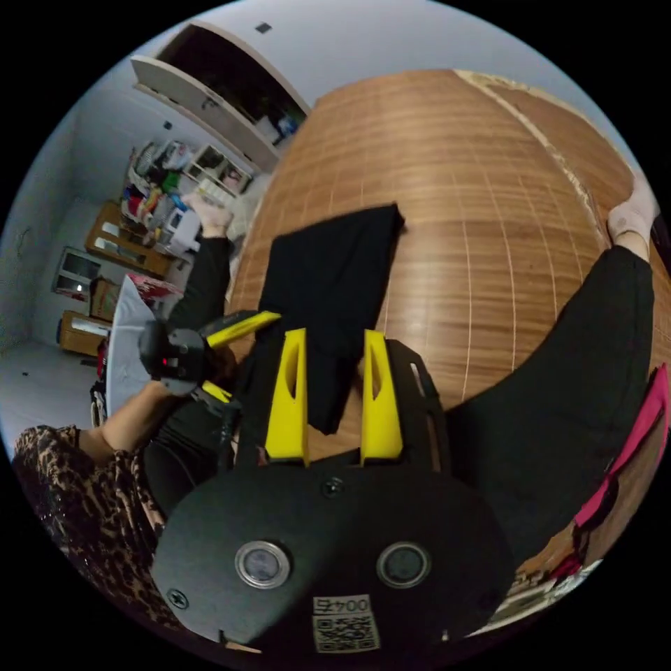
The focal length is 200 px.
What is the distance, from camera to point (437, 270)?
0.914 ft

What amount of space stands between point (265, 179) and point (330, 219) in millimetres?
2510

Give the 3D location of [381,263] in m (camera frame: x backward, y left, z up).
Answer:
(-0.308, -0.073, 0.130)

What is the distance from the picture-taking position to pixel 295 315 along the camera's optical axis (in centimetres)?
36.9

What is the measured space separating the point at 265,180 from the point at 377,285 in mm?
2663

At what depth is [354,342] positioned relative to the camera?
0.320 metres

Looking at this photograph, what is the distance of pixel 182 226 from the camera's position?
1.705 meters

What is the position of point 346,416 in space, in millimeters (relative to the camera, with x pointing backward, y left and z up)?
(-315, -13, -128)

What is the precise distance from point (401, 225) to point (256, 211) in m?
0.511

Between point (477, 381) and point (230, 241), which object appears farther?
point (230, 241)

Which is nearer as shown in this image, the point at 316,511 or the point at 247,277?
the point at 316,511

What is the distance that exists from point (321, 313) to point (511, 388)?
32.4 cm

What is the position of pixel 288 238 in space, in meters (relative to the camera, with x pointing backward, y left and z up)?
(-0.408, 0.116, 0.235)

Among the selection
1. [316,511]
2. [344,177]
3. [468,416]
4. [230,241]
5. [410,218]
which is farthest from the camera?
[230,241]

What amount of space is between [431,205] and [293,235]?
0.298m

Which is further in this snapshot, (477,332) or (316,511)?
(477,332)

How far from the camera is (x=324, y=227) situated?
36.1 cm

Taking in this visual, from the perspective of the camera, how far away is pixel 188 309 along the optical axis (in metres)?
0.480

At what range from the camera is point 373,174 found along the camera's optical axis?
364mm

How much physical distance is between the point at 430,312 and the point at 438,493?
275 mm

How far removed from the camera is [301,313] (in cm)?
36.2

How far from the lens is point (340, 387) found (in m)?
0.311

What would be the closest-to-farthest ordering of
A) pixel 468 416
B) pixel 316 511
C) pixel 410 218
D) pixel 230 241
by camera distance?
pixel 316 511
pixel 468 416
pixel 410 218
pixel 230 241
